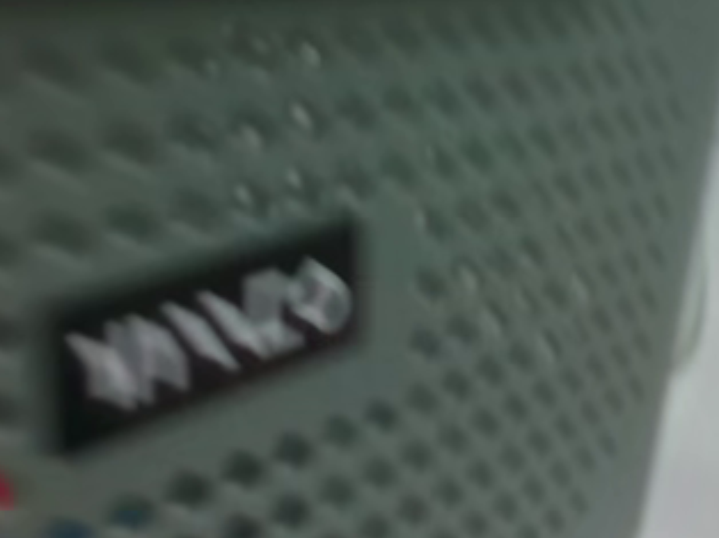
distance camera pixel <362, 502>
A) 4 inches
B) 3 inches
C) 9 inches
D) 6 inches
Answer: C
distance camera pixel <676, 513>
A) 15 inches
B) 30 inches
Answer: A
distance camera pixel <509, 8>
A) 29 inches
B) 5 inches
C) 16 inches
D) 9 inches
Answer: D
distance camera pixel <582, 161>
A) 19 inches
B) 10 inches
Answer: B
